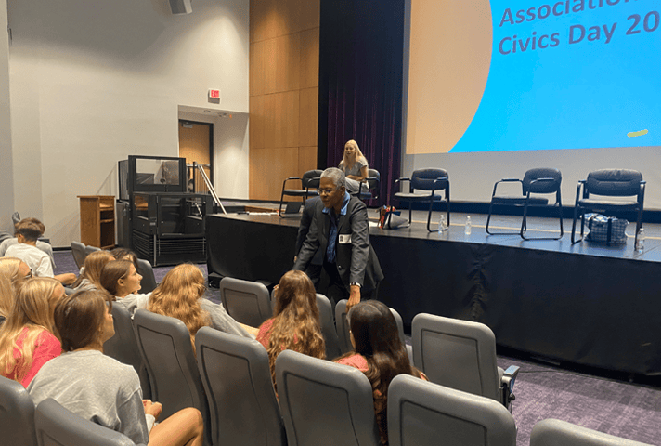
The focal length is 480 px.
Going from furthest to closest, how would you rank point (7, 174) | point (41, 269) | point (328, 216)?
point (7, 174), point (41, 269), point (328, 216)

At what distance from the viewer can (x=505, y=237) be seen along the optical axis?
180 inches

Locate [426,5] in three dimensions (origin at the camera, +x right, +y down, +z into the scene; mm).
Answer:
(1655, -3749, 8219)

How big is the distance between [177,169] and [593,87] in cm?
691

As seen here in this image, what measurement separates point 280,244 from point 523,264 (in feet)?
8.40

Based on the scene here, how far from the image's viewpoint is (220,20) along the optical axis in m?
10.9

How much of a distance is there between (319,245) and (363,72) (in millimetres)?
7045

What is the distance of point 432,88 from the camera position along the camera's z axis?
815cm

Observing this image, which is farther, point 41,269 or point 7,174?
point 7,174

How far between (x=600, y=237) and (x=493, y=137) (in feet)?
11.1

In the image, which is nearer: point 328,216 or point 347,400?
point 347,400

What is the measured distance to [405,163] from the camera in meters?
8.95

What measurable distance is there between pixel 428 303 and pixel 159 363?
2686mm

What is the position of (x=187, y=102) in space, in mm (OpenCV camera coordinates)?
(-3158, -2647, 10508)

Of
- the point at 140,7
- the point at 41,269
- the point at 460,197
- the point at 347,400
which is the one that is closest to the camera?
the point at 347,400

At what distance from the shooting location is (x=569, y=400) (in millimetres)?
3061

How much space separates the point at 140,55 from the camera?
9914mm

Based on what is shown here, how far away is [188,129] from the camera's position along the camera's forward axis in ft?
38.7

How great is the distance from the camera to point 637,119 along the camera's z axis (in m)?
5.88

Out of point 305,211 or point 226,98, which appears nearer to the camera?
point 305,211

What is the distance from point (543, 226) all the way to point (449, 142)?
236 centimetres

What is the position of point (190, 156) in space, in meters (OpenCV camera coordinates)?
(-3.49, -1.66, 11.92)

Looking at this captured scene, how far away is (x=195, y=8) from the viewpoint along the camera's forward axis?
34.5 ft
